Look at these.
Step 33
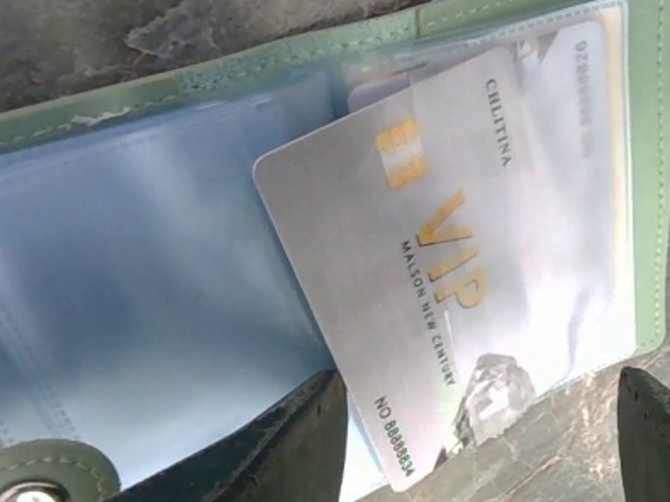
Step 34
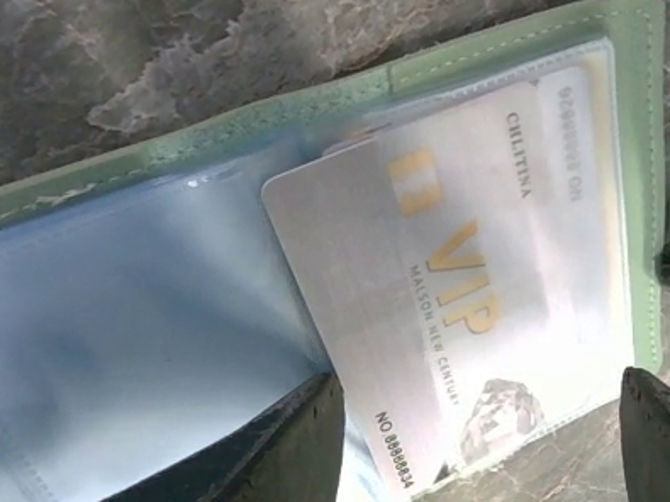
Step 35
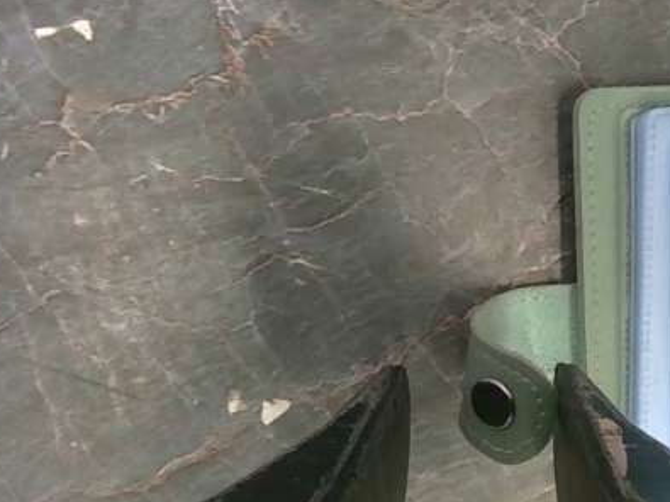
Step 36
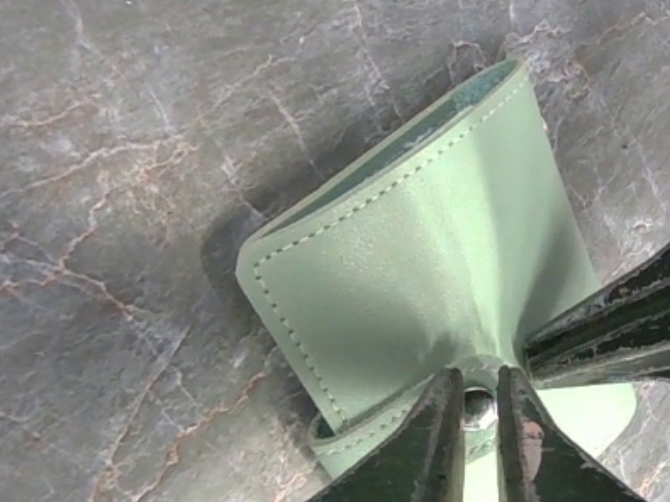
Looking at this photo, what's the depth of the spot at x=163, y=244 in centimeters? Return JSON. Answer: {"result_cm": 13.6}
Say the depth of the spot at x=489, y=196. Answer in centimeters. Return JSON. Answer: {"result_cm": 15.1}
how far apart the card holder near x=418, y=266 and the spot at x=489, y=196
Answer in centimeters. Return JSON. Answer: {"result_cm": 2.2}
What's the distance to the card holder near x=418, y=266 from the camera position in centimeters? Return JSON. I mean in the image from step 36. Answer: {"result_cm": 14.6}
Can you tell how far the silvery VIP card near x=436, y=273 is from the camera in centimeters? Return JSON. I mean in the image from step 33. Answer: {"result_cm": 14.8}
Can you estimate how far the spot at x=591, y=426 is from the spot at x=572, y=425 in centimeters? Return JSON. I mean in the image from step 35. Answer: {"result_cm": 0.6}
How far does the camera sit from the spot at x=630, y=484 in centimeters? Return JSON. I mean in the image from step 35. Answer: {"result_cm": 8.0}
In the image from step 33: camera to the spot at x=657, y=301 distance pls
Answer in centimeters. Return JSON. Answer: {"result_cm": 18.7}
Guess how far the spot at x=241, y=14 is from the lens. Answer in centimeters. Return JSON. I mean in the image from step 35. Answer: {"result_cm": 14.2}
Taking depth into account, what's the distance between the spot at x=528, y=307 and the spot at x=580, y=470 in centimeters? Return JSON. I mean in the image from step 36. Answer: {"result_cm": 8.0}
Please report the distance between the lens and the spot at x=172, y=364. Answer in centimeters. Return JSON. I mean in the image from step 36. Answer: {"result_cm": 14.1}
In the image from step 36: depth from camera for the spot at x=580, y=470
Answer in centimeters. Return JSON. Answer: {"result_cm": 8.5}
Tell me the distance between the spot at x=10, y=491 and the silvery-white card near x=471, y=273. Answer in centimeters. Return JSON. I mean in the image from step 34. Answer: {"result_cm": 9.5}
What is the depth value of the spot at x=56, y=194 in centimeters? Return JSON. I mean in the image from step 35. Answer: {"result_cm": 14.6}
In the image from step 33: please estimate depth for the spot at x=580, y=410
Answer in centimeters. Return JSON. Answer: {"result_cm": 20.0}
